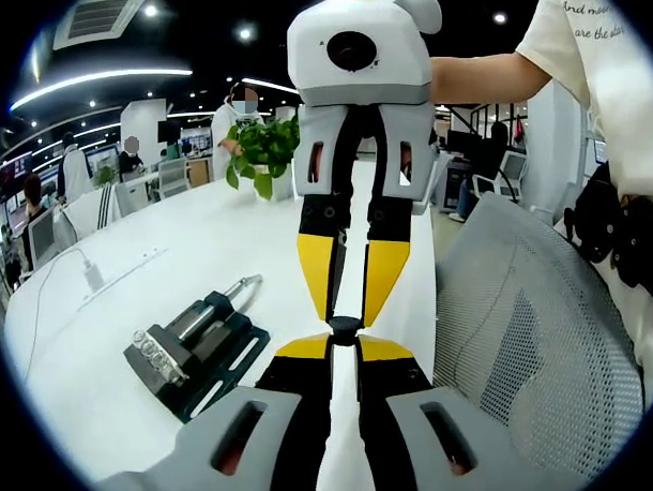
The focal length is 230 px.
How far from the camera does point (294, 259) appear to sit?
40.6 cm

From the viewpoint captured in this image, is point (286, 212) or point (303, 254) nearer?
point (303, 254)

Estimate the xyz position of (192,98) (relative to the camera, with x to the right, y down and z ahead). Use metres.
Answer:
(-3.431, -3.620, 4.032)

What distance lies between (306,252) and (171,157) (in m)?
4.473

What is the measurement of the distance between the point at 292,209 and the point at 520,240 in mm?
586

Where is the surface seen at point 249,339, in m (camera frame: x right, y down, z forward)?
(-0.090, 0.109, 0.238)

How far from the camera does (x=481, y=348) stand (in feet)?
0.568

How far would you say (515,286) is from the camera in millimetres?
171

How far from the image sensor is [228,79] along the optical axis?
4.032 m

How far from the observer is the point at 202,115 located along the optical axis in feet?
14.962

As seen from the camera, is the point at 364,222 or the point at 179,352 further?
the point at 364,222

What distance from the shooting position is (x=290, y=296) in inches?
12.37

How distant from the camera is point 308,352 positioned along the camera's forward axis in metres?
0.089

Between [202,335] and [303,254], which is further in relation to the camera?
[202,335]

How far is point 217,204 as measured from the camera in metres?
0.765

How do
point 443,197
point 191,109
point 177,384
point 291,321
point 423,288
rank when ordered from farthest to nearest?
1. point 191,109
2. point 443,197
3. point 423,288
4. point 291,321
5. point 177,384

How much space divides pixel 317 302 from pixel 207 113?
21.154 feet

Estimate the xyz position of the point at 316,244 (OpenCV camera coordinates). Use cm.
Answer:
(-0.5, 0.0, 11.6)

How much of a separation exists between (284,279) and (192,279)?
171mm

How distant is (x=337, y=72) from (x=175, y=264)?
1.492 feet

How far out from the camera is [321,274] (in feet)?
0.377

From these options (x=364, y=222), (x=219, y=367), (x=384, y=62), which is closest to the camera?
(x=384, y=62)

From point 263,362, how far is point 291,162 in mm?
623
